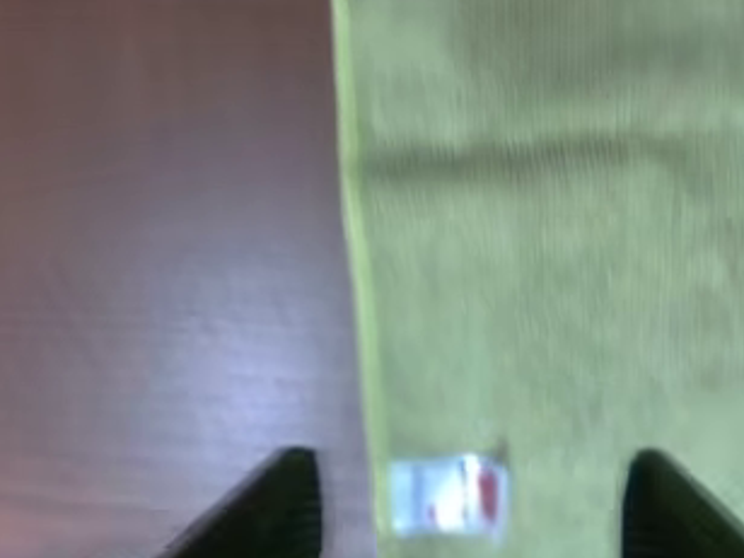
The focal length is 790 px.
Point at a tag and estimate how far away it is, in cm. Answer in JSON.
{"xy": [448, 496], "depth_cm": 23.1}
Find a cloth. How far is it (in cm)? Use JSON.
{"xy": [704, 136], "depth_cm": 21.3}
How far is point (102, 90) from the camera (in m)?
0.206
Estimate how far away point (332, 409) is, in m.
0.226
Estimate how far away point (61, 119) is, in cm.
20.7
